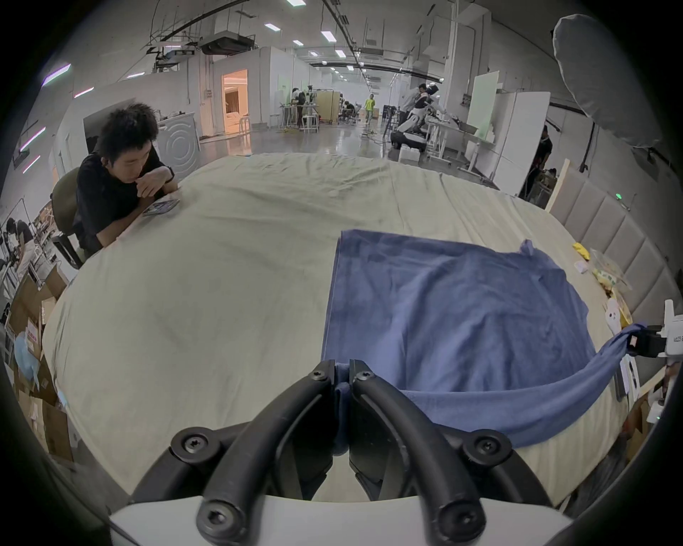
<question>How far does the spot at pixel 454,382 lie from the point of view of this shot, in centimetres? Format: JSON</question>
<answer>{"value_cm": 19.2}</answer>
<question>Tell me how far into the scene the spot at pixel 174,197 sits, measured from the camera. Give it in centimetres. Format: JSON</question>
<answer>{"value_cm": 51.8}</answer>
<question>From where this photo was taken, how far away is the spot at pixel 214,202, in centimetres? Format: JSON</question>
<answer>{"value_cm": 46.3}</answer>
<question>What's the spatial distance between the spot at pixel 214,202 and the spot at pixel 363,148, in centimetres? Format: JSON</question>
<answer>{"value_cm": 363.4}</answer>
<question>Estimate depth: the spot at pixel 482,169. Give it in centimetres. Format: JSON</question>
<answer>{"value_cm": 290.6}</answer>
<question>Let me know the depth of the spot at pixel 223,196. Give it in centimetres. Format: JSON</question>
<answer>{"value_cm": 49.1}</answer>
